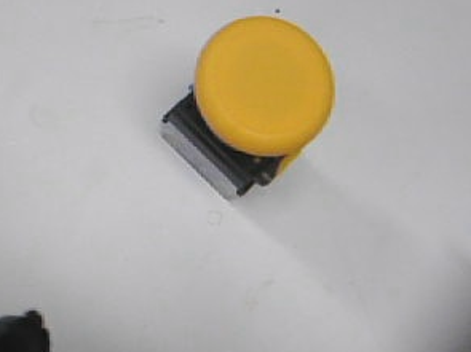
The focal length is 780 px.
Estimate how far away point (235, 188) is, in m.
0.253
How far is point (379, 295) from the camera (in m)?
0.283
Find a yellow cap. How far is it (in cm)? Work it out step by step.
Position in the image: (262, 78)
Opposite edges: (264, 16), (264, 155)
Apparent size = 155 - 16 = 139 px
Real size ~ 3.8 cm
Distance = focal length * real size / apparent size = 780 * 3.8 / 139 = 21.3 cm
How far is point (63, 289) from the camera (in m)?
0.255
